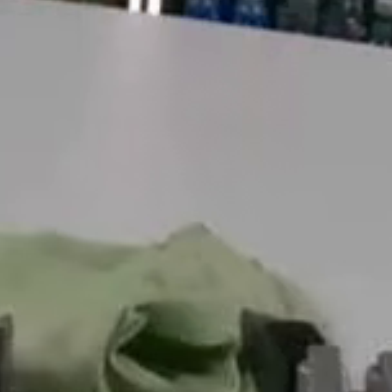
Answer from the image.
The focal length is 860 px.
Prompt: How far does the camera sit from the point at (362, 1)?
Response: 56 inches.

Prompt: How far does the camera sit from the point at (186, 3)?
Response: 56 inches.

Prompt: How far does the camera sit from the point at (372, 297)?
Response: 15 inches.

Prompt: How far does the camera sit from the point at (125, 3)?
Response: 51 inches.

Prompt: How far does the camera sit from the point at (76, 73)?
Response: 20 inches.

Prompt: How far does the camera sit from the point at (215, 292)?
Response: 13 inches.

